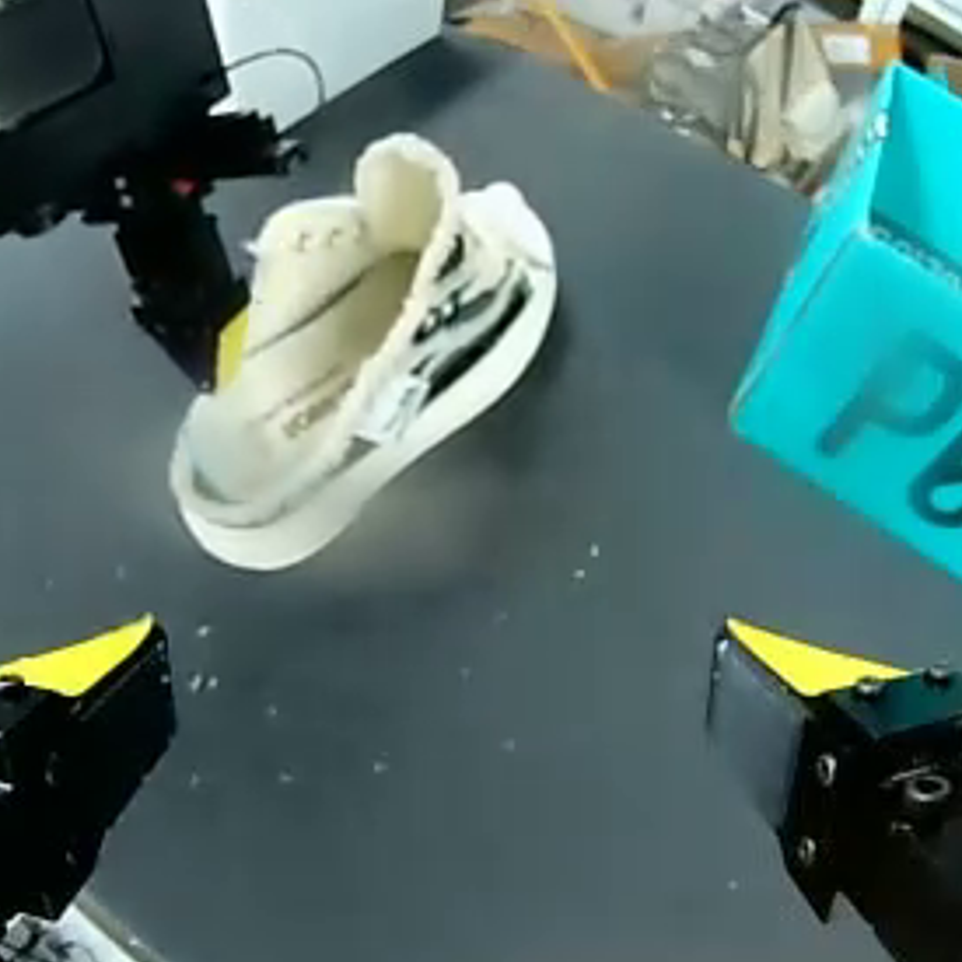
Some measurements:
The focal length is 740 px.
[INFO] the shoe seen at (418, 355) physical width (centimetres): 12.3
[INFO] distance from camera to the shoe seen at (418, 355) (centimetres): 32.4
